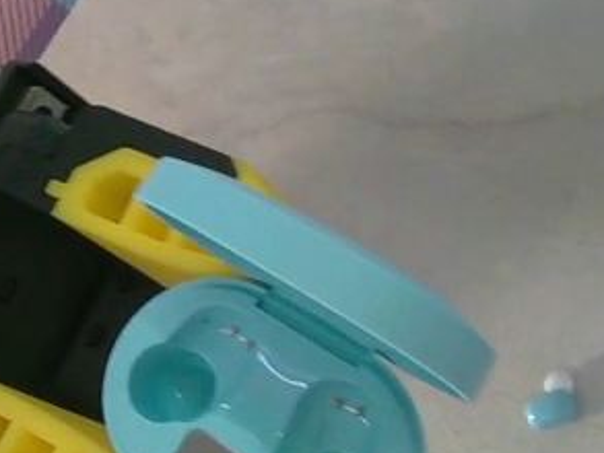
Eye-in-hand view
[INFO] depth of the table located at 499,64: 46.1 centimeters
[INFO] camera range to the surface at 104,180: 15.9 centimeters
[INFO] the table located at 499,64 → the surface at 17,120 length: 34.1 centimeters
[INFO] the surface at 128,124 range from camera: 16.2 centimeters
[INFO] viewer distance to the surface at 376,225: 45.9 centimeters
[INFO] larger camera distance the surface at 269,246 or the surface at 17,120: the surface at 17,120
[INFO] camera proximity the surface at 21,371 vs the surface at 213,324: the surface at 213,324
[INFO] d(the surface at 21,371, the surface at 213,324): 7.0 centimeters
